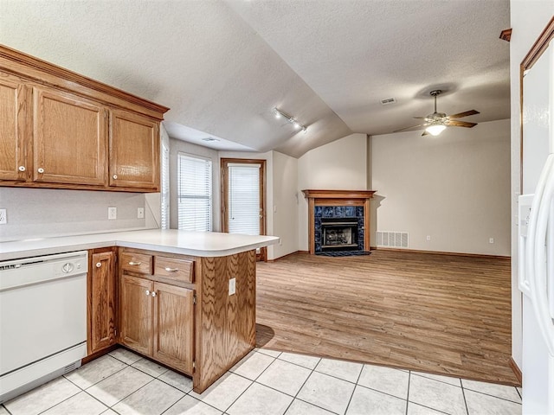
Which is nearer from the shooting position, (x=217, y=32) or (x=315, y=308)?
(x=217, y=32)

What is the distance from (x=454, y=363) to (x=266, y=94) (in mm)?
3426

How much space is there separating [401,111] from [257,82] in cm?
308

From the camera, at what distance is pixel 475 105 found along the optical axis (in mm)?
4738

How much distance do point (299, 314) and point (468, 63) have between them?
11.6 ft

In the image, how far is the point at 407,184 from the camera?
6574 millimetres

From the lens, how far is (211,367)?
1.79 meters

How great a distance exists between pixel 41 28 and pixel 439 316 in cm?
423

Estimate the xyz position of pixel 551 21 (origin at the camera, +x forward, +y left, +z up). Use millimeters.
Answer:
(1235, -1254, 851)

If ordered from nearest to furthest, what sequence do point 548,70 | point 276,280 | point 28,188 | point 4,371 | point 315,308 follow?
point 548,70
point 4,371
point 28,188
point 315,308
point 276,280

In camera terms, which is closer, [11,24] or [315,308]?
[11,24]

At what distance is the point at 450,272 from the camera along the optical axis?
467 centimetres

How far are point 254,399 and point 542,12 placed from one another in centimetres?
277

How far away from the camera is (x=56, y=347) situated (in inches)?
70.5

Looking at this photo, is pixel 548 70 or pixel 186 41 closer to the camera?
pixel 548 70

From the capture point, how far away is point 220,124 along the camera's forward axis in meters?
3.78

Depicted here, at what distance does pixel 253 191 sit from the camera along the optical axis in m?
5.54

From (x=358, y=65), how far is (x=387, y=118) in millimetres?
2545

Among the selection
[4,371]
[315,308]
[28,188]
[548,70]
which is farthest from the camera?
[315,308]

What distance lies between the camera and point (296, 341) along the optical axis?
238cm

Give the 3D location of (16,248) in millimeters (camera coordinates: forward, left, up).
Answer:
(1653, 1594, -251)

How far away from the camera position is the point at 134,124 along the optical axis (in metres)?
2.51

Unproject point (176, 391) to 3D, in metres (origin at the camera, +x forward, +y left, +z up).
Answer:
(1.75, 0.65, -1.19)
